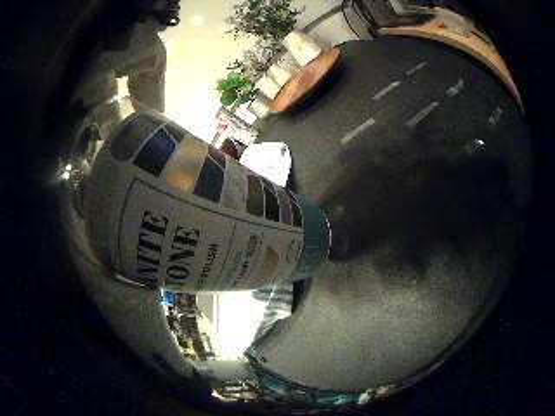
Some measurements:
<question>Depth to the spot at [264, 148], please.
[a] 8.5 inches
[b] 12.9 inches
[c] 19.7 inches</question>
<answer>b</answer>
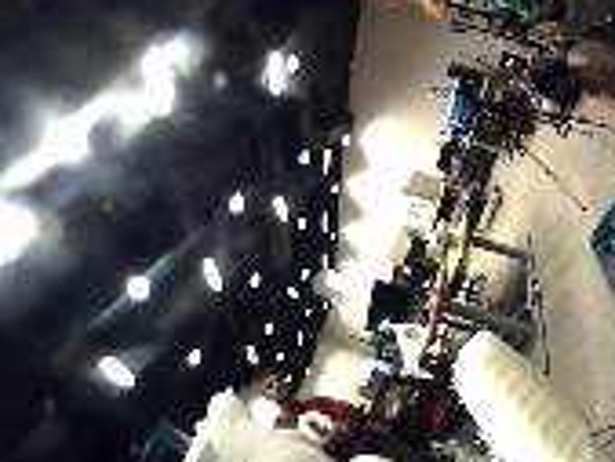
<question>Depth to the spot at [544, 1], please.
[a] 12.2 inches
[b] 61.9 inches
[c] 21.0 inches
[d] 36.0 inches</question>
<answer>c</answer>
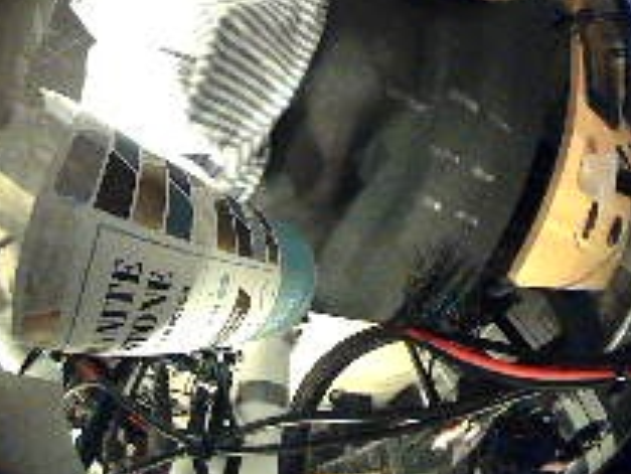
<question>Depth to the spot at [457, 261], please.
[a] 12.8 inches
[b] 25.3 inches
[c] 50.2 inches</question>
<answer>a</answer>
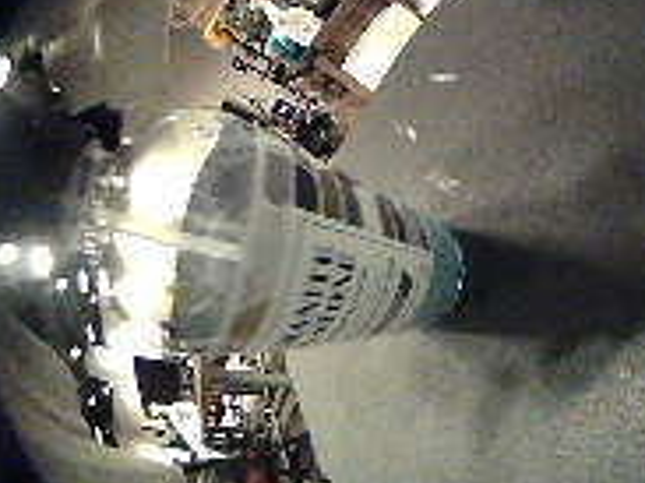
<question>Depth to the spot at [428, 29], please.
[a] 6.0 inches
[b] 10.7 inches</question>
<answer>b</answer>
